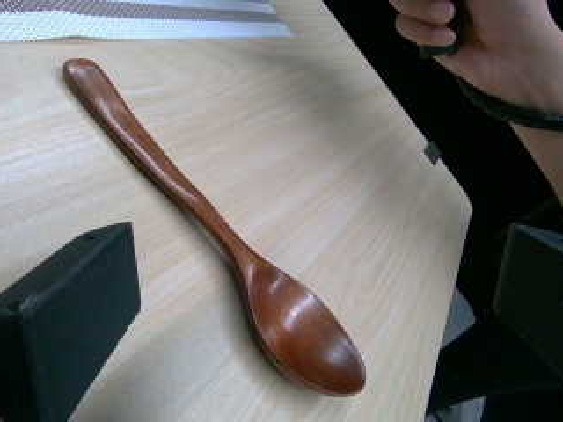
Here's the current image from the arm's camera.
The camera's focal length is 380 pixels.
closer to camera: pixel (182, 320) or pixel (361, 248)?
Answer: pixel (182, 320)
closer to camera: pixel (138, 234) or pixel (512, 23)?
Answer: pixel (138, 234)
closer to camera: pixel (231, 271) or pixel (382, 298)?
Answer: pixel (231, 271)
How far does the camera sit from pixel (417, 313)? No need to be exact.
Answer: 0.26 meters
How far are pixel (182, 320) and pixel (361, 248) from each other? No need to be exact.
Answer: 0.14 meters
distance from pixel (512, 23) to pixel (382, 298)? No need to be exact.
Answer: 0.19 meters
